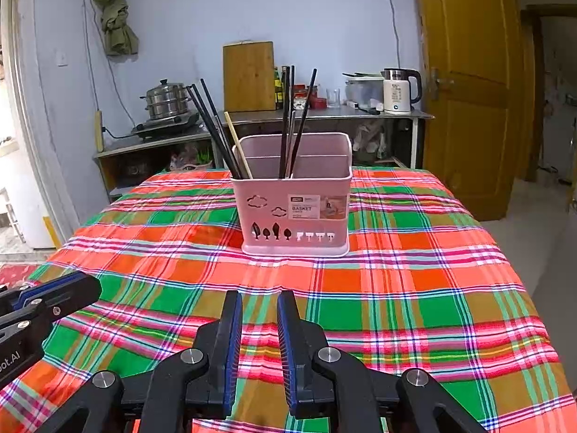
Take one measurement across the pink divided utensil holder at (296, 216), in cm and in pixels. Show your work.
True size ≈ 14.0 cm
Opposite edges: (234, 194), (349, 194)
Size in pixels = 349 - 234 = 115 px
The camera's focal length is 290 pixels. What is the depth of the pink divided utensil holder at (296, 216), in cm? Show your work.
Depth = focal length * true size / size in pixels = 290 * 14.0 / 115 = 35.3 cm
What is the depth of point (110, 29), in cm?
135.0
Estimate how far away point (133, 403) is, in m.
0.060
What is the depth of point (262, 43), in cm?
148.5
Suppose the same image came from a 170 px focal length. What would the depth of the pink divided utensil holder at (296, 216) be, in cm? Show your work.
Depth = focal length * true size / size in pixels = 170 * 14.0 / 115 = 20.7 cm
